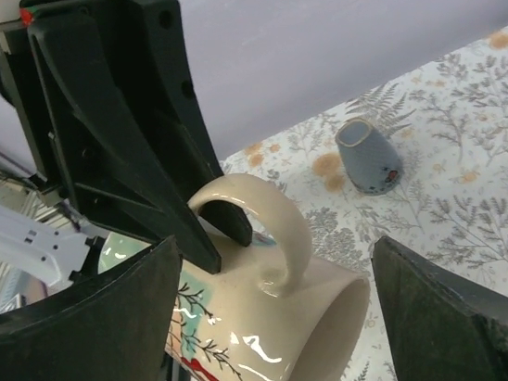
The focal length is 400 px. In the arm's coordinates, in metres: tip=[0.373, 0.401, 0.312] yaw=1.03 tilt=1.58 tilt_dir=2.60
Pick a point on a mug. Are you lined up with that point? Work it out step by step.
Mug: at (267, 320)
Where the gripper would land if lowered vertically: (297, 263)
Offset right in the image ≈ -0.023 m
Offset up in the image ≈ -0.013 m
Image right, in the arm's axes = (cos(yaw), sin(yaw)) = (cos(1.03), sin(1.03)) = (0.515, 0.857)
Image up, in the arm's axes = (-sin(yaw), cos(yaw)) = (-0.857, 0.515)
Move = offset right × image right + offset up × image up = -0.023 × (0.515, 0.857) + (-0.013) × (-0.857, 0.515) = (-0.001, -0.026) m
Goal = tip + move = (0.373, 0.401) + (-0.001, -0.026) = (0.372, 0.375) m
Length of the move = √((-0.001)² + (-0.026)²) = 0.026 m
Lined up (within 0.02 m)? 0.026 ≥ 0.02, so no
